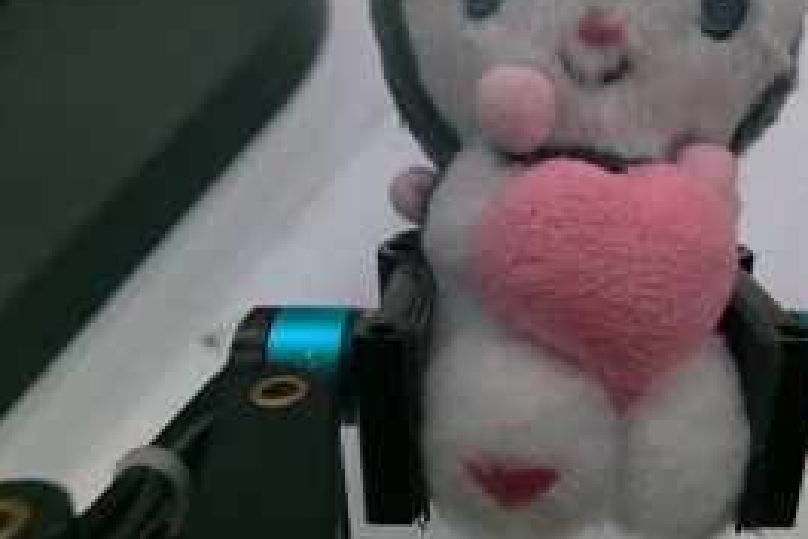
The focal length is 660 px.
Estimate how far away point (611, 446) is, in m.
0.061
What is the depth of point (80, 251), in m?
0.183
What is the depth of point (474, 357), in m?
0.061
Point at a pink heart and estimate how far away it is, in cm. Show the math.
Location: (608, 269)
Endpoints: (513, 187), (714, 325)
Size in the image = √((714 - 513)² + (325 - 187)²) = 244 px
Real size ≈ 2.2 cm
Distance from the camera = focal length × real size / size in the image = 660 × 2.2 / 244 = 6.0 cm
